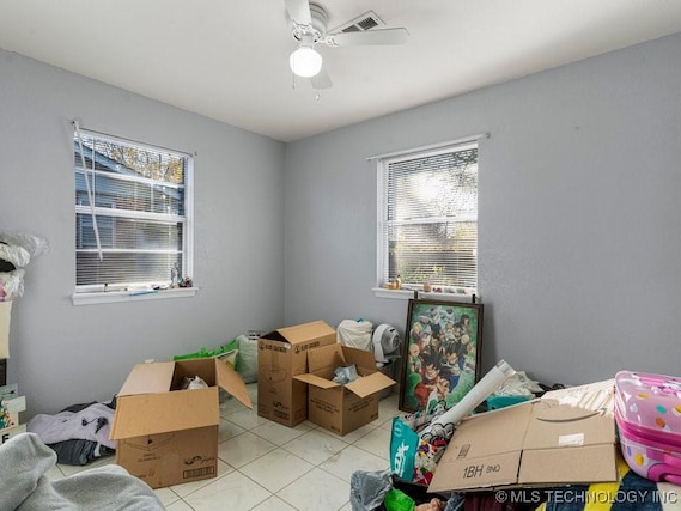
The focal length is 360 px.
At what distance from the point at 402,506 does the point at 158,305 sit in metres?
2.70

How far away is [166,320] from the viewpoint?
3294 mm

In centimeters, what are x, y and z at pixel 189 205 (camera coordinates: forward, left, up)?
(350, 146, 49)

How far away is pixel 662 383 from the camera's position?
1036 millimetres

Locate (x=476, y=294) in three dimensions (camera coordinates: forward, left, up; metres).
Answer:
(3.03, -1.12, -0.33)

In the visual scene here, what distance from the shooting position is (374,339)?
10.9 feet

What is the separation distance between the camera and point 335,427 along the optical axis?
103 inches

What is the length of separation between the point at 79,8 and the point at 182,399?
2.26m

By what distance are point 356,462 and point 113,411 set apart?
180cm

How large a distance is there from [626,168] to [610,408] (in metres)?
1.93

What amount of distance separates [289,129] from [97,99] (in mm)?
1766

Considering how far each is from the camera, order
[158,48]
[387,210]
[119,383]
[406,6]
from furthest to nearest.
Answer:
[387,210]
[119,383]
[158,48]
[406,6]

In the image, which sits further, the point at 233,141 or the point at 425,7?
the point at 233,141

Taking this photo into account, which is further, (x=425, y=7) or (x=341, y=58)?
(x=341, y=58)

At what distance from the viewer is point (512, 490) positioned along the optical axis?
1.03 meters

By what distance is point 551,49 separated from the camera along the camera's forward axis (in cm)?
243

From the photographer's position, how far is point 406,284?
3.52 metres

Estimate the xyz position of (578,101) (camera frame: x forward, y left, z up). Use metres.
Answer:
(2.57, -1.64, 1.07)

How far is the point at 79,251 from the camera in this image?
2.84m

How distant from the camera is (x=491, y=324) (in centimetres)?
294

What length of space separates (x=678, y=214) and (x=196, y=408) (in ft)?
10.0

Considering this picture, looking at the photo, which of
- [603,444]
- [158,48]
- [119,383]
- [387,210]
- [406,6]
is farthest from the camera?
[387,210]

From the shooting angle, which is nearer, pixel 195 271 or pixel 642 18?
pixel 642 18
